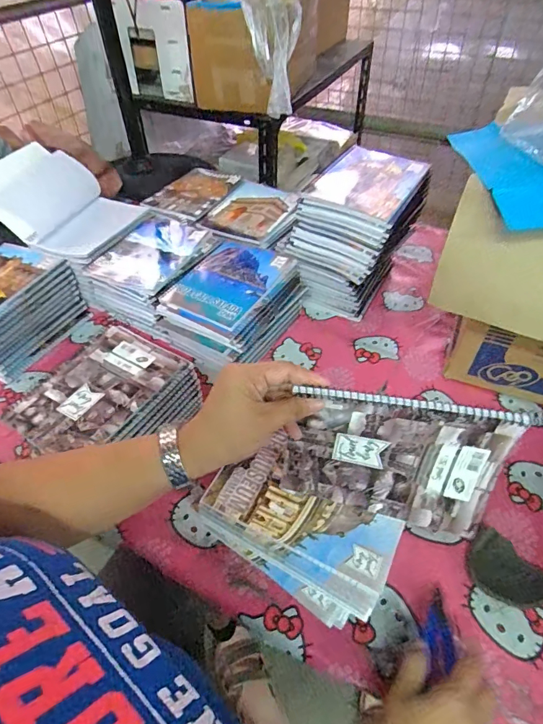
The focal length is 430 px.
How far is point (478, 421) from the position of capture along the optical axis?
36.0 centimetres

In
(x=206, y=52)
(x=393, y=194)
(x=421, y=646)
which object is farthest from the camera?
(x=206, y=52)

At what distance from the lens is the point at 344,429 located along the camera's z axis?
39.9 cm

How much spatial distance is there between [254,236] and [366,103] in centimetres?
127.5

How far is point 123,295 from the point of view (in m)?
0.739

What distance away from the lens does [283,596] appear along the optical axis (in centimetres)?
49.2

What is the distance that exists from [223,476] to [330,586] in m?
0.156

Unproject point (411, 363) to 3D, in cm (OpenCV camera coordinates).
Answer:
(23.7, 0.3, 72.4)

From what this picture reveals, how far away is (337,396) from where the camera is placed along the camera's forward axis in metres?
0.368

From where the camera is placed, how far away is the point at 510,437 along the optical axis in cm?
36.4

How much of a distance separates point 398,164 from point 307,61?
2.176 feet

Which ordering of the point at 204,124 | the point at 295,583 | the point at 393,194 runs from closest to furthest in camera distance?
the point at 295,583 < the point at 393,194 < the point at 204,124

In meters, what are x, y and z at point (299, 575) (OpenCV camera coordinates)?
(0.029, 0.218, 0.435)

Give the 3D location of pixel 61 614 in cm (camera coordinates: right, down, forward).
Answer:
(-11.5, 13.8, 23.4)

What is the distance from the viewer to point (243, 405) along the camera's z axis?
352mm

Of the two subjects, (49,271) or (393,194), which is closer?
(393,194)

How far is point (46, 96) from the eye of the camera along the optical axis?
42.91 inches

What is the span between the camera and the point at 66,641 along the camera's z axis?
22.2cm

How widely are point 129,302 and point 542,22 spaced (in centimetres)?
159.0

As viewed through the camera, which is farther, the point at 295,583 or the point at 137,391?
the point at 137,391

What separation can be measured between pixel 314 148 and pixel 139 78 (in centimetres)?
58.4

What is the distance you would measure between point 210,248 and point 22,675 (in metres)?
0.690

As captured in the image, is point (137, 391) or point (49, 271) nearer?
point (137, 391)
